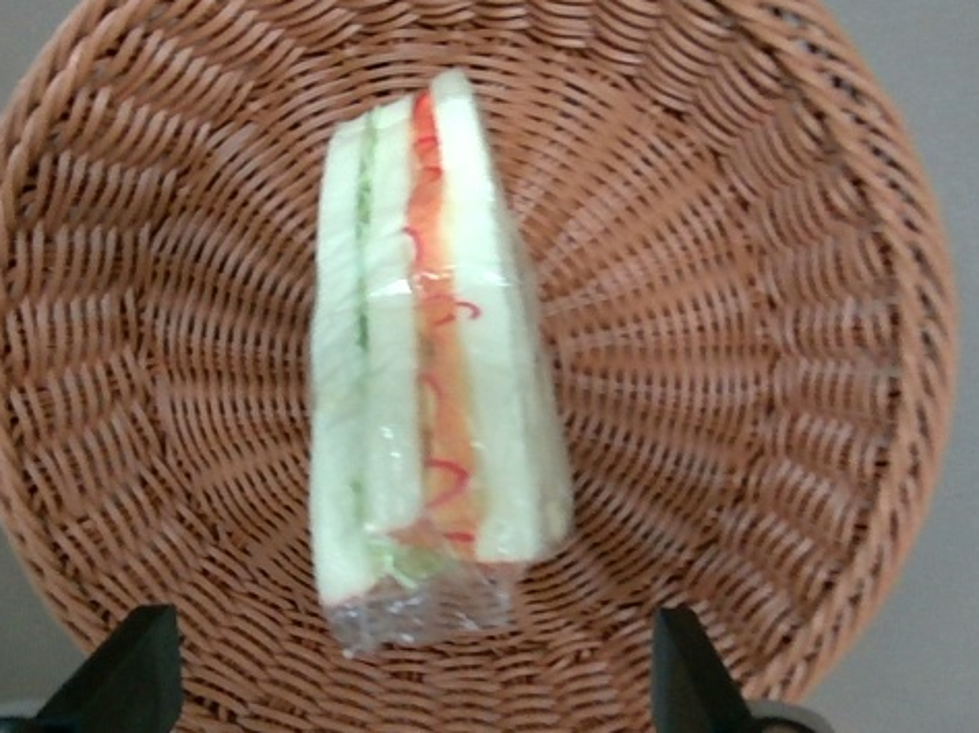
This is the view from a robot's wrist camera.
(1) What is the separation between the fingertips and the sandwich at <425, 353>? Tell me briefly. Not visible? Then just say "missing".
Solution: About 5.8 centimetres straight-line.
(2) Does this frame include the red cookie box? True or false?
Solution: false
(3) At which pixel can you see the basket, and how far away, in centimeters? Not visible? Then just say "missing".
Solution: <746, 373>, 26.9 centimetres
